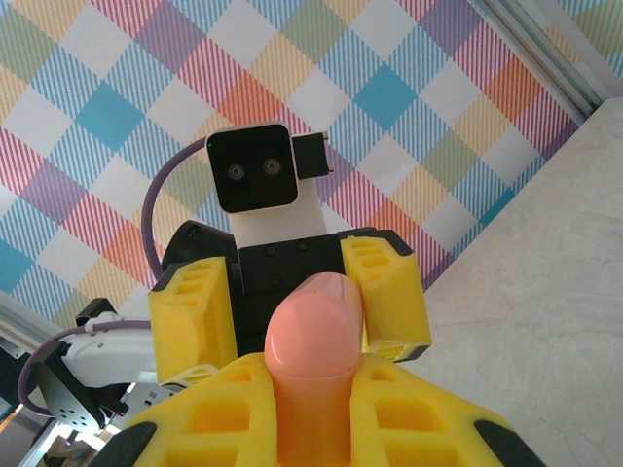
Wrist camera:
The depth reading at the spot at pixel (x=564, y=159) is 65.4 cm.
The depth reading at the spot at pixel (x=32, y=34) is 62.9 cm.
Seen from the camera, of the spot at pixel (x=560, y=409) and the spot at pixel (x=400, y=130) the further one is the spot at pixel (x=400, y=130).
